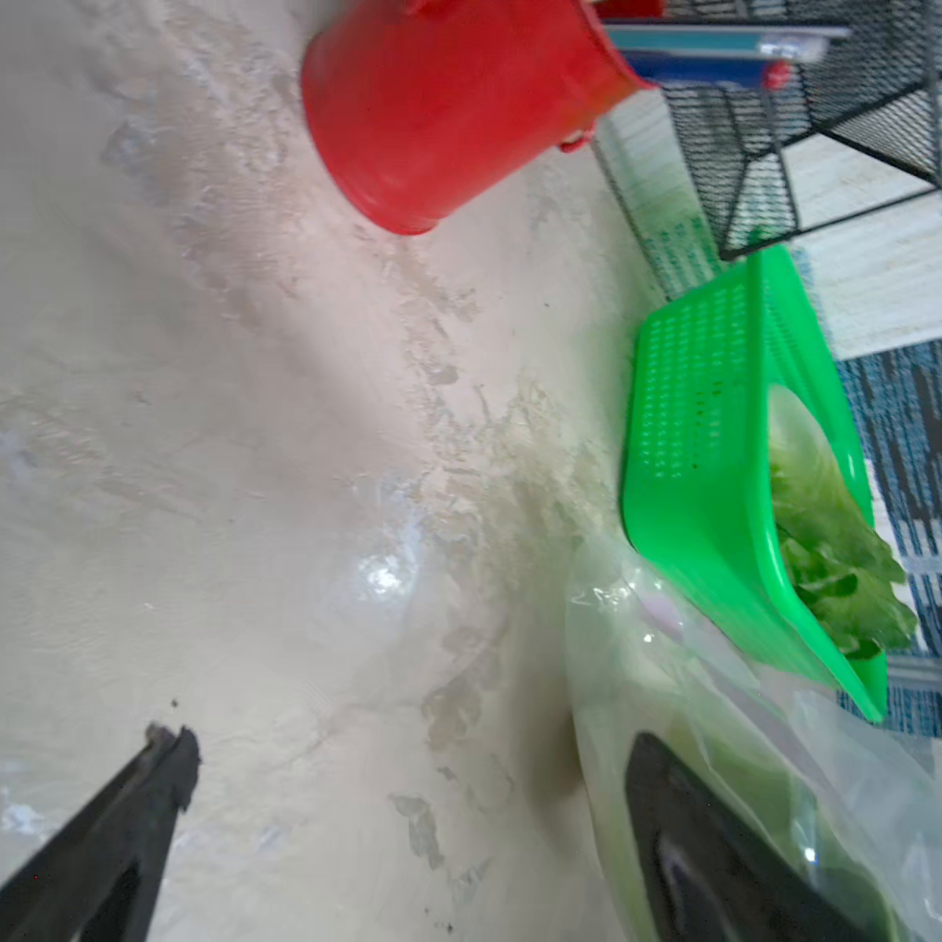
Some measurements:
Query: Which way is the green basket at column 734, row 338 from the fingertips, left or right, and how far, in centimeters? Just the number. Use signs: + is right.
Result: +20.6
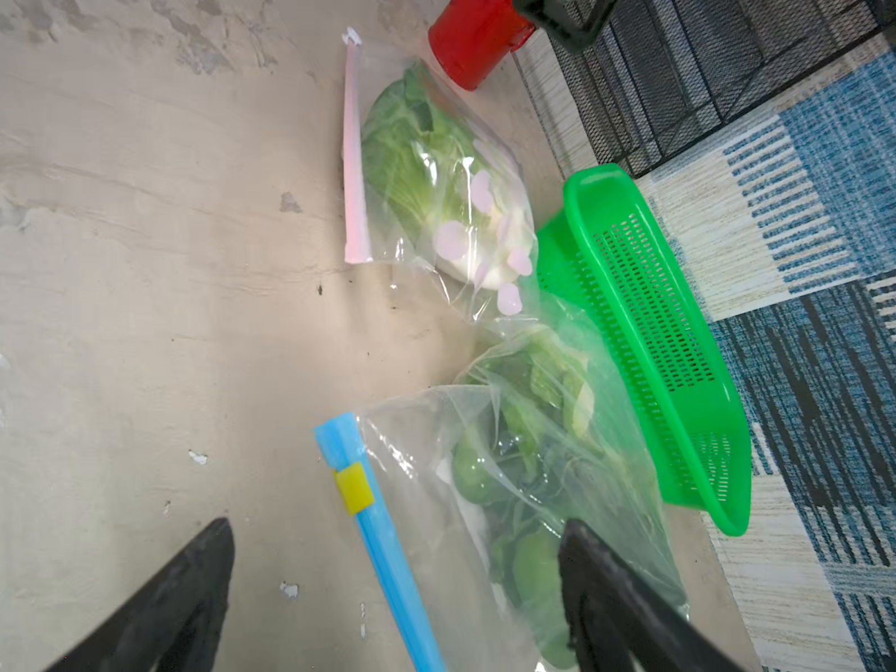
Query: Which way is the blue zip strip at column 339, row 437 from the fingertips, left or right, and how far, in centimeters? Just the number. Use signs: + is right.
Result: -2.1
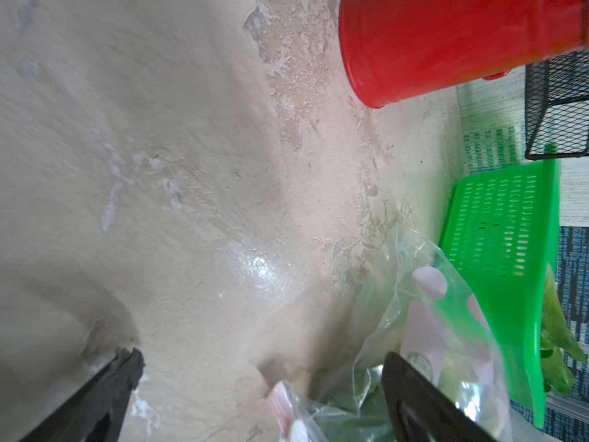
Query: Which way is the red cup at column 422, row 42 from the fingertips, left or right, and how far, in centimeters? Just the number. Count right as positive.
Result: +9.8
